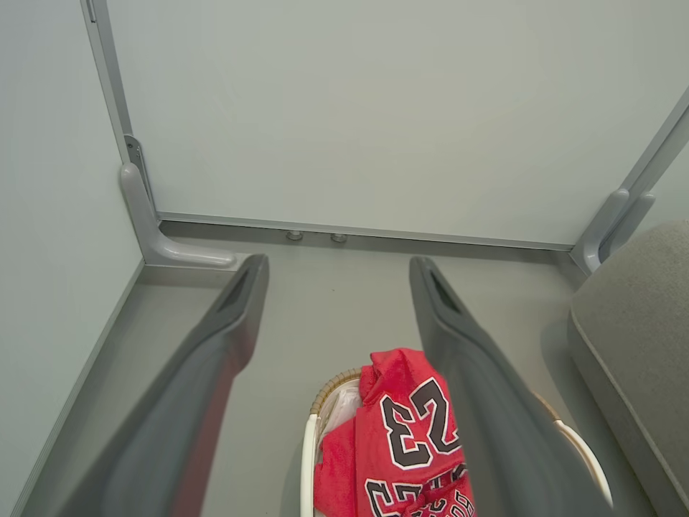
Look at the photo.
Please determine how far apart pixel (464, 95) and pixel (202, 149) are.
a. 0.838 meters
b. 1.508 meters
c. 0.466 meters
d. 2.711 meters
c. 0.466 meters
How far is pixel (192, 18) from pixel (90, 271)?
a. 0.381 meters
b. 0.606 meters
a. 0.381 meters
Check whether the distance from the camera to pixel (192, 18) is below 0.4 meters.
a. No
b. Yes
a. No
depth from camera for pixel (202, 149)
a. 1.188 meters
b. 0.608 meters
b. 0.608 meters
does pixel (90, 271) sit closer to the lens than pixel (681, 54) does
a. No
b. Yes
b. Yes
